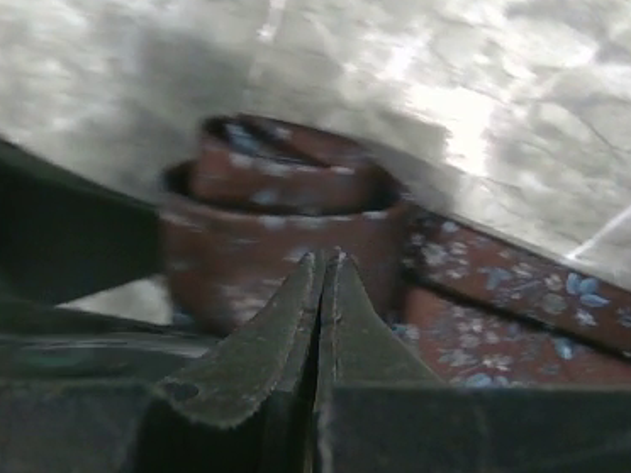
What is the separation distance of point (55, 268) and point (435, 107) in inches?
5.60

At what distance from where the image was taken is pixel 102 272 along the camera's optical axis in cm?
24.5

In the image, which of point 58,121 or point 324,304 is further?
point 58,121

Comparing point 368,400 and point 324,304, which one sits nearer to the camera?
point 368,400

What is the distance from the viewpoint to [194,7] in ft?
0.768

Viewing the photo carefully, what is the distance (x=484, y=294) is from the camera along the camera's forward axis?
7.94 inches

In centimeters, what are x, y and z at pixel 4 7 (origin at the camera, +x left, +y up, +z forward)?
(13.2, 9.8, 28.3)

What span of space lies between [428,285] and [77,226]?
12.0cm

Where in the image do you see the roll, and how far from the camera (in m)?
(279, 217), 0.183 m

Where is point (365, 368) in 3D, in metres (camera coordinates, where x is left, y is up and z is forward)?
(-0.006, -0.017, 0.085)

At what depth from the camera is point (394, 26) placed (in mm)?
199

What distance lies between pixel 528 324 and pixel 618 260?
1.25 inches

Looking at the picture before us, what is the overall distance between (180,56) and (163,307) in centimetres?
10.4

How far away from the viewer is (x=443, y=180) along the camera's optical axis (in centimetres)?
20.6

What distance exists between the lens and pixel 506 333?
19.7 centimetres

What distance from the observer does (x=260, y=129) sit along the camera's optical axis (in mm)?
201

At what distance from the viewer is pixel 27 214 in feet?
0.737

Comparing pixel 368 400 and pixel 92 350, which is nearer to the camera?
pixel 368 400
